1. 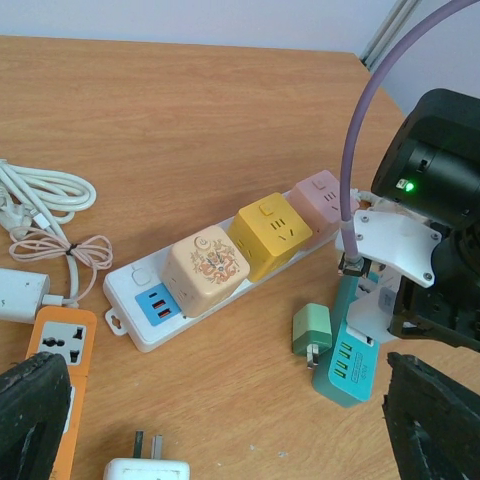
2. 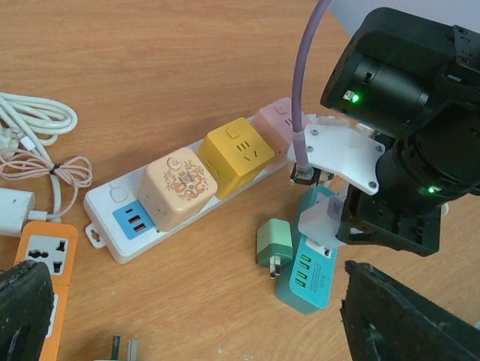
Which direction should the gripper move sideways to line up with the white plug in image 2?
left

